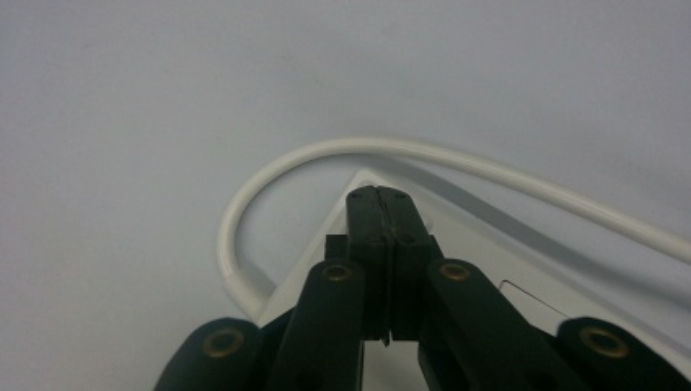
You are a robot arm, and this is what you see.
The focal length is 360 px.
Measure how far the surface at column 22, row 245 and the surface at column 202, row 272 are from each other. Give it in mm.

85 millimetres

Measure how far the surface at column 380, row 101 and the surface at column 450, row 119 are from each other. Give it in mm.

32 millimetres

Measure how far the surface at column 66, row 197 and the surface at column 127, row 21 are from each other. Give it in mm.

94 millimetres

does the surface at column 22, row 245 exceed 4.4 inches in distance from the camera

Yes

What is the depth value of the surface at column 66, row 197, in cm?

16.0 centimetres.

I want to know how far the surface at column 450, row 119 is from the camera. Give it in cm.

Depth: 15.4 centimetres.

